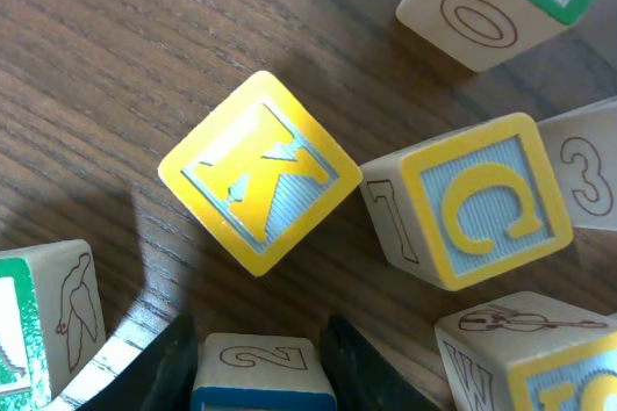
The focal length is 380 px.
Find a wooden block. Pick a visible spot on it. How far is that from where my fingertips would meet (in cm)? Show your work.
Where the fingertips would meet: at (252, 336), depth ≈ 9.5 cm
Wooden block: at (460, 194), depth ≈ 7.5 cm
Forward = object depth - fingertip depth = 7.5 - 9.5 = -2.0 cm
Right of the fingertips ≈ 4.2 cm
Down from the fingertips ≈ -3.5 cm
Straight-line distance = sqrt(forward^2 + right^2 + down^2) = sqrt((-2.0)^2 + 4.2^2 + (-3.5)^2) = 5.8 cm
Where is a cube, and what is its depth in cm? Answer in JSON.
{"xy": [483, 26], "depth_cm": 8.8}
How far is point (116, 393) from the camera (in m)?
0.061
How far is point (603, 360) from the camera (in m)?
0.077
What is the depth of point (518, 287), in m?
0.107
